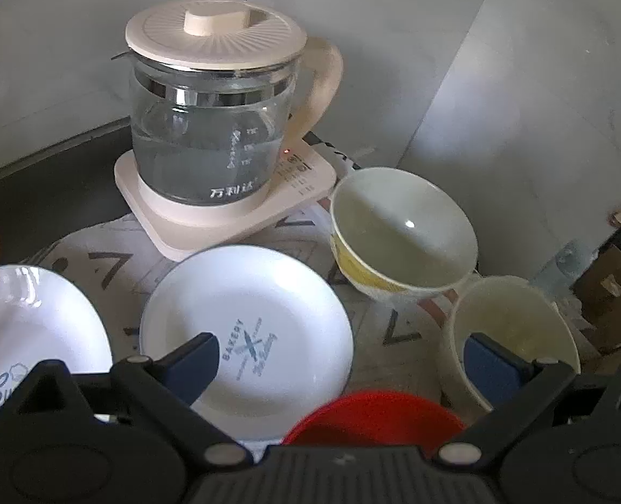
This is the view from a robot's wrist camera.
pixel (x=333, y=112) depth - 73 centimetres
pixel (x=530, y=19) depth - 69 centimetres
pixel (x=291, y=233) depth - 43 centimetres
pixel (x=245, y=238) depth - 40 centimetres
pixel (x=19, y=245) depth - 33 centimetres
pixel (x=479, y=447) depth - 6 centimetres
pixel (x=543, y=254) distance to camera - 95 centimetres
